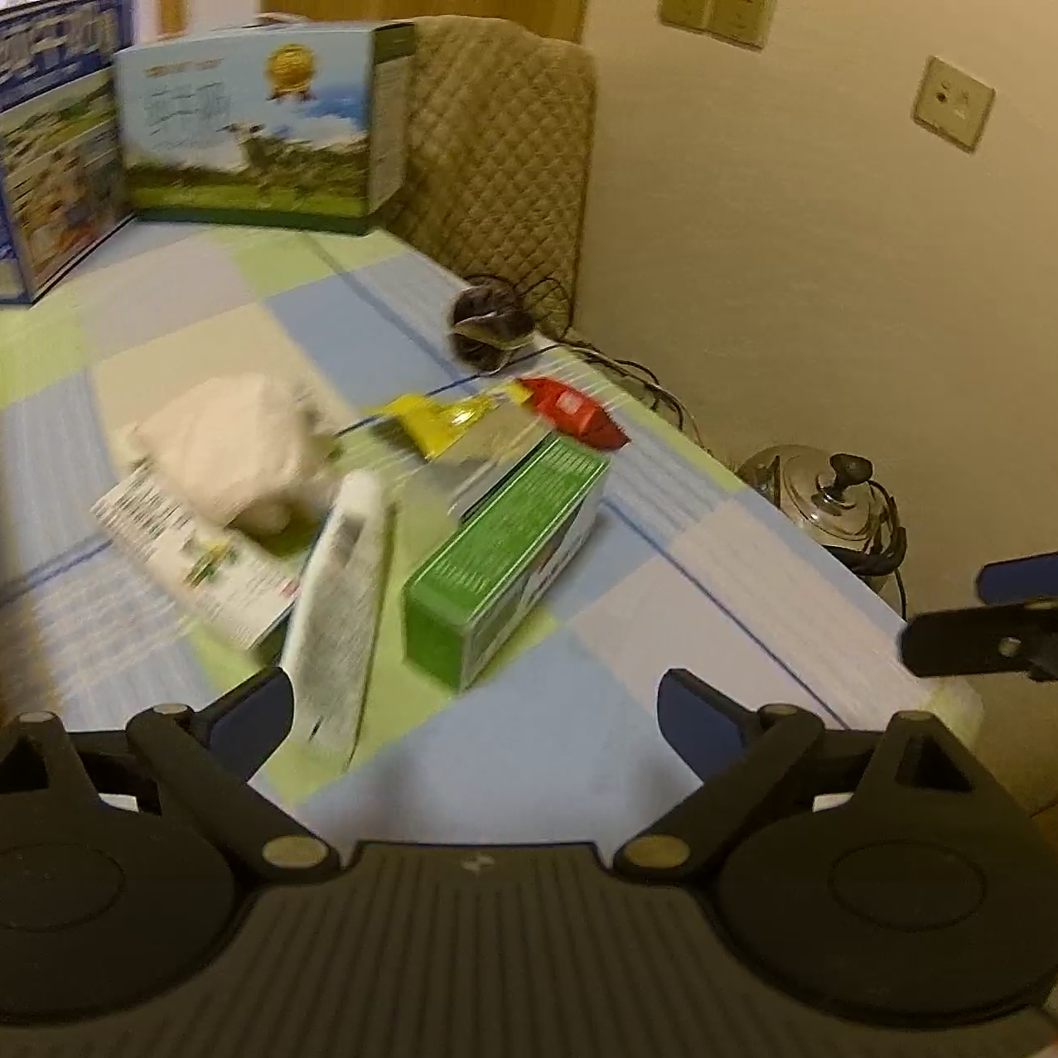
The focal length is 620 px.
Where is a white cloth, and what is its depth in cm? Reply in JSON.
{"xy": [243, 446], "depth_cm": 26.6}
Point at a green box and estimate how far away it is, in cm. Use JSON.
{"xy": [482, 581], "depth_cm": 23.2}
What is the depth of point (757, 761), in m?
0.077
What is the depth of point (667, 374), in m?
0.949
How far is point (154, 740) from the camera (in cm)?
8.1
